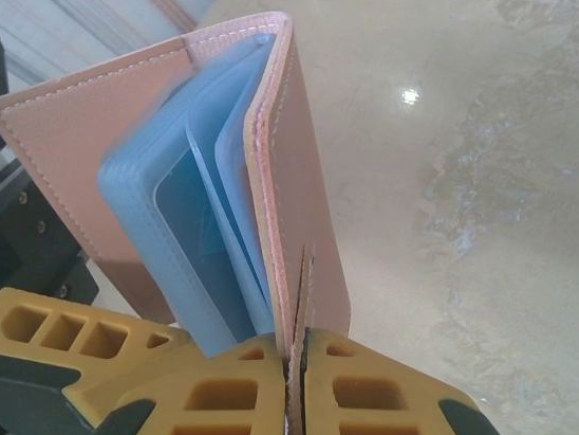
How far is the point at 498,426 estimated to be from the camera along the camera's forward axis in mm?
266

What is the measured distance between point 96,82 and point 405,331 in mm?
276

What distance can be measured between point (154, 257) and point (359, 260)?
0.944ft

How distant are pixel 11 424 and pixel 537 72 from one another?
406mm

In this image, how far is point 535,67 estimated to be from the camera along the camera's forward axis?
13.52 inches

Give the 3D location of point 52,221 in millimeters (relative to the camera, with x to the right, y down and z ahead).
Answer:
(-98, 2, 173)

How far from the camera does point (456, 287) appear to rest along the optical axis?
12.22 inches

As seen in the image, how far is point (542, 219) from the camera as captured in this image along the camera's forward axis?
0.976 feet

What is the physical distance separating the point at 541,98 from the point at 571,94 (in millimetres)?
20

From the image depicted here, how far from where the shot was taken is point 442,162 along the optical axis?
1.165 feet

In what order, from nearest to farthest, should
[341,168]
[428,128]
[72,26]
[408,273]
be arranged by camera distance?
1. [408,273]
2. [428,128]
3. [341,168]
4. [72,26]

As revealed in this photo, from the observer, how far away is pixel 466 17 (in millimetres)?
400

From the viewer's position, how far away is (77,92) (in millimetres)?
118

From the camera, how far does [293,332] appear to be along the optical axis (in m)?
0.082

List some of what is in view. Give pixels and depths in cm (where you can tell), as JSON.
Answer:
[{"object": "counter", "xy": [487, 162], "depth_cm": 33.4}, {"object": "credit cards", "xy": [198, 225], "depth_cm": 9.1}, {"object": "card holder", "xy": [297, 215]}]

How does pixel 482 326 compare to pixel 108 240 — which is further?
pixel 482 326

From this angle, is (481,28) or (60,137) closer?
(60,137)

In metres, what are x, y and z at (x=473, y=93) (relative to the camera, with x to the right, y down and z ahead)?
(0.165, -0.110, 0.364)
